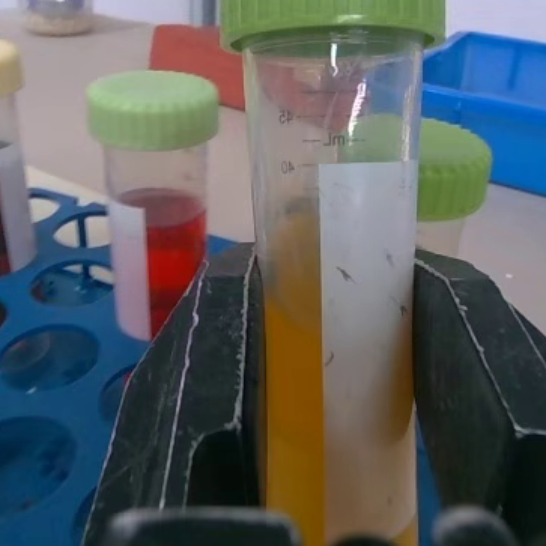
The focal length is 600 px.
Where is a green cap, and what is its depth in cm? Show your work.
Location: (148, 109)
Opposite edges: (87, 110), (217, 110)
Size in pixels = 217 - 87 = 130 px
Physical size ≈ 3.4 cm
Distance = focal length · physical size / size in pixels = 600 · 3.4 / 130 = 15.7 cm
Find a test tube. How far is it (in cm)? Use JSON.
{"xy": [331, 18], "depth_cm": 7.3}
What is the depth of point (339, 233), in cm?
7.9
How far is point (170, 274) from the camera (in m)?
0.17
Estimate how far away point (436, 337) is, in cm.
7.9
